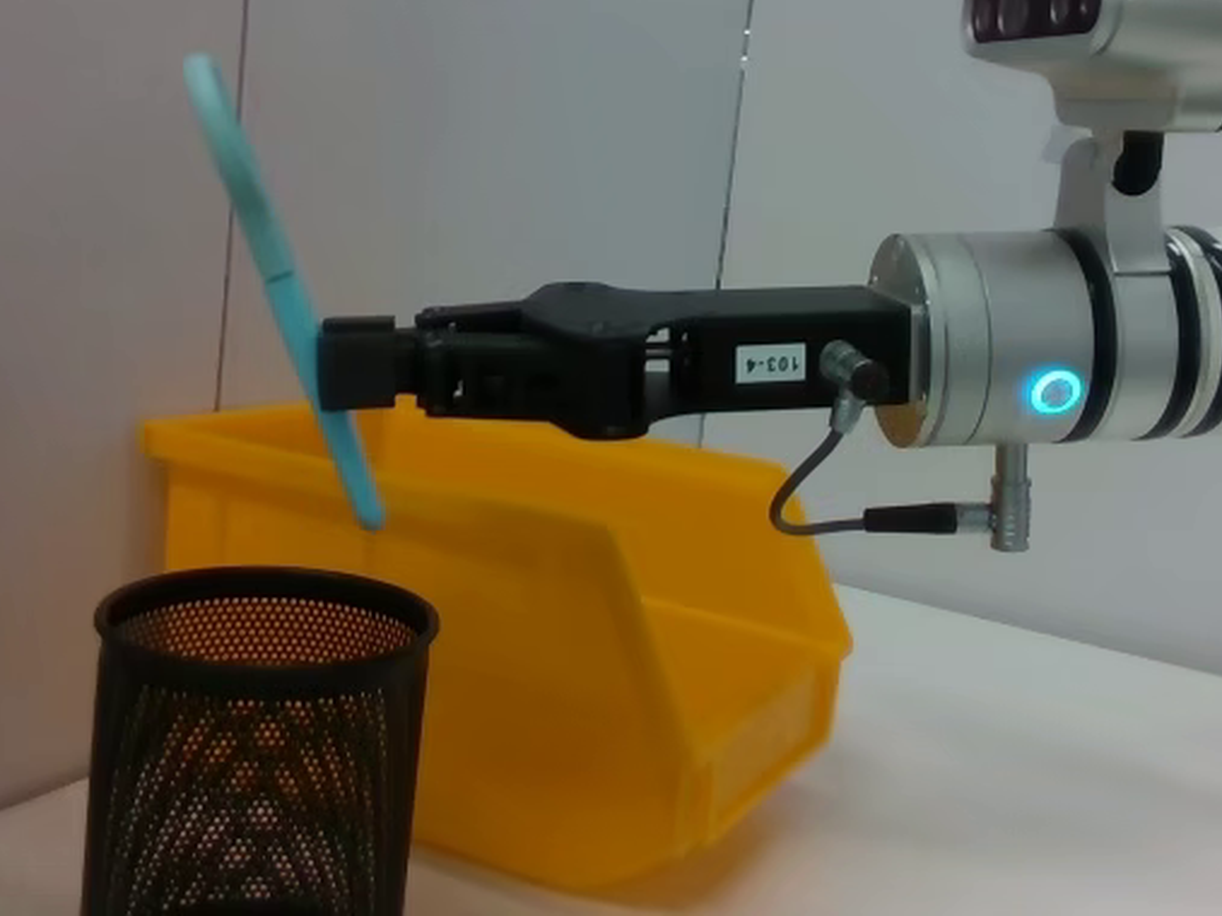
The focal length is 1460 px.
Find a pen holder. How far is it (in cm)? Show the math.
Position in the image: (263, 741)
Opposite edges: (93, 736), (421, 752)
Apparent span = sqrt((421 - 93)^2 + (752 - 736)^2) = 328 px
Physical span: about 7.6 cm
Distance = focal length * physical span / apparent span = 1460 * 7.6 / 328 = 33.8 cm
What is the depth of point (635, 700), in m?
0.422
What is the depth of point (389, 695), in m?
0.346
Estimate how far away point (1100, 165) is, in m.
0.415
